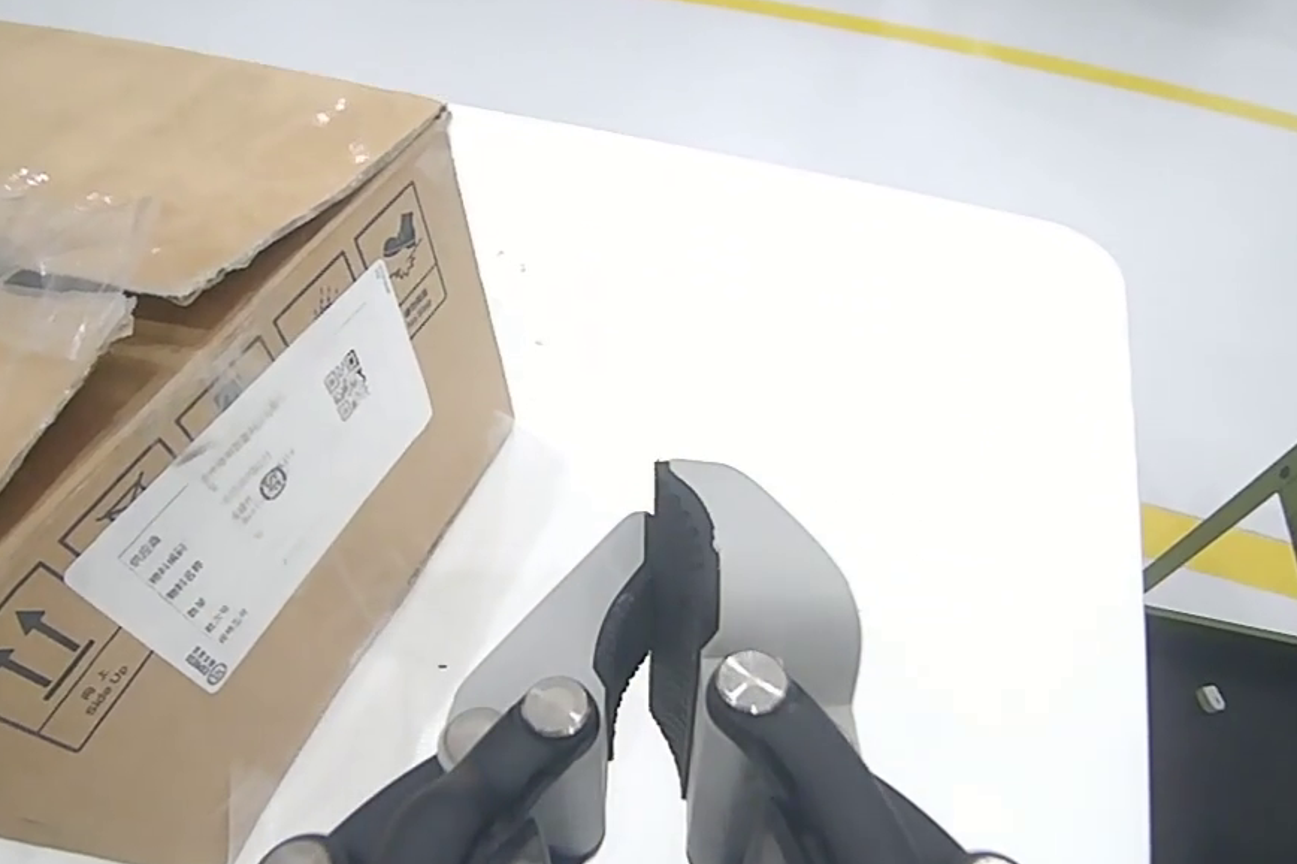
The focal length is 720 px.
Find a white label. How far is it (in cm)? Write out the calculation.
Location: (208, 553)
Endpoints: (136, 636), (404, 326)
Apparent size = sqrt((404 - 136)^2 + (636 - 326)^2) = 410 px
Actual size: about 12.5 cm
Depth = focal length * actual size / apparent size = 720 * 12.5 / 410 = 22.0 cm
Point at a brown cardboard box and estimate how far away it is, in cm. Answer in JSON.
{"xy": [23, 268], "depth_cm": 17.8}
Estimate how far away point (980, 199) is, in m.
1.48
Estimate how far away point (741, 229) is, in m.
0.45
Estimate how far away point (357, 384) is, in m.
0.24
